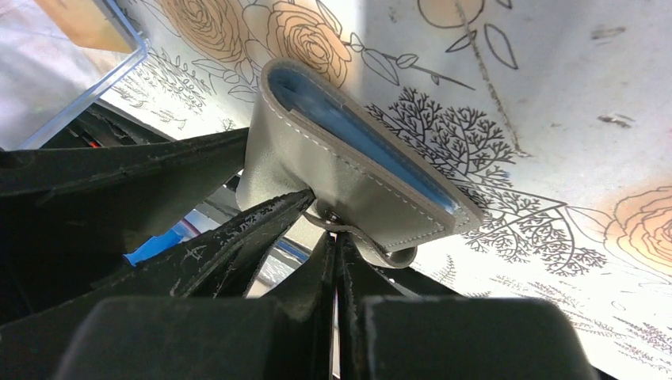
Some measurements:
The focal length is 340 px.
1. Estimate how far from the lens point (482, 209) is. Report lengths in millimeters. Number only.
109
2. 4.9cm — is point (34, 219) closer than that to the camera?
No
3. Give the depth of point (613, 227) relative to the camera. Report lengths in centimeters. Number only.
8.6
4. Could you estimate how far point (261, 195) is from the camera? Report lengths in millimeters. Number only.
155
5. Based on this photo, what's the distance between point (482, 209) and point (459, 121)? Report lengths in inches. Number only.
1.4
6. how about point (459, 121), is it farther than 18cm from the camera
No
